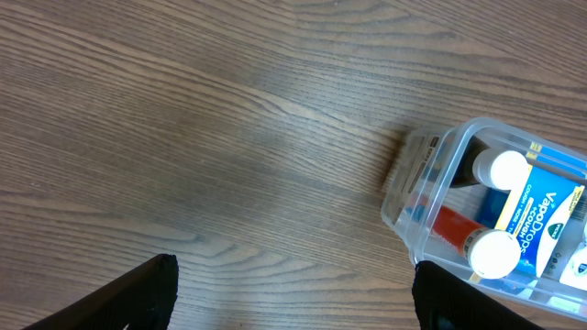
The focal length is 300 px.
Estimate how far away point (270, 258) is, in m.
0.325
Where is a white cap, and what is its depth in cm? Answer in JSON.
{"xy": [500, 165], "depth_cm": 21.2}
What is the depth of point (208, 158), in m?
0.300
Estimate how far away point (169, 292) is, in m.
0.091
